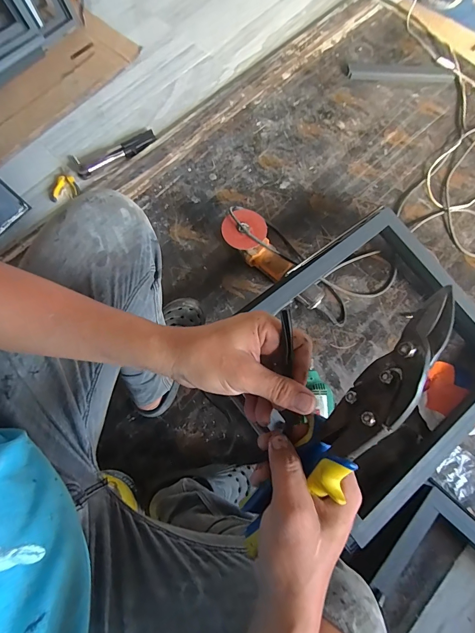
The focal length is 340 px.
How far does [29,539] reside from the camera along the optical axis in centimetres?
27.8

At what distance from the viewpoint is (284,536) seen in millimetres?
218

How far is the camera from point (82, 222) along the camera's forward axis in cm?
35.5

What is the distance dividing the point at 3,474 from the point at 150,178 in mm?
814

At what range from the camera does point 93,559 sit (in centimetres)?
36.9

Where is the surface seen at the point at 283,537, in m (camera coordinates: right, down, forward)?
(0.030, 0.144, 0.219)

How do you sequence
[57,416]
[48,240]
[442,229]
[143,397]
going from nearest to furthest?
1. [48,240]
2. [57,416]
3. [143,397]
4. [442,229]

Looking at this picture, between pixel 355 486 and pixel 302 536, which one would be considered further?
pixel 355 486

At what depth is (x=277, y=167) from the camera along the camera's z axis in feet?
3.116

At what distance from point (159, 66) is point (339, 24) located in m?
0.621

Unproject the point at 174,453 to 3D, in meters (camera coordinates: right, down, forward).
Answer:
(-0.134, 0.295, 0.720)

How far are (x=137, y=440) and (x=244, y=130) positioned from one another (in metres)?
0.887

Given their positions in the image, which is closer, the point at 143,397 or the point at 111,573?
the point at 111,573

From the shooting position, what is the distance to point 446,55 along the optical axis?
1.088 metres

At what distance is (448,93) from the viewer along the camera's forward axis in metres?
1.051

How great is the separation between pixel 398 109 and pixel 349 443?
45.11 inches

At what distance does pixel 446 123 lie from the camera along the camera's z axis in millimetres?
1009

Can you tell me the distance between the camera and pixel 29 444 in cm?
35.3

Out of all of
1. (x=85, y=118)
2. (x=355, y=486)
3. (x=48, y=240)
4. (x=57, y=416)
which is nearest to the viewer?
(x=355, y=486)

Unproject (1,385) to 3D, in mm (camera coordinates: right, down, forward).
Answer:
(-258, 76, 367)

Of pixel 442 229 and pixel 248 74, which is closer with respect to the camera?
pixel 442 229

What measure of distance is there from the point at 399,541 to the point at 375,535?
0.169 ft

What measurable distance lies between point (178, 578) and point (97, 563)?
0.314 ft
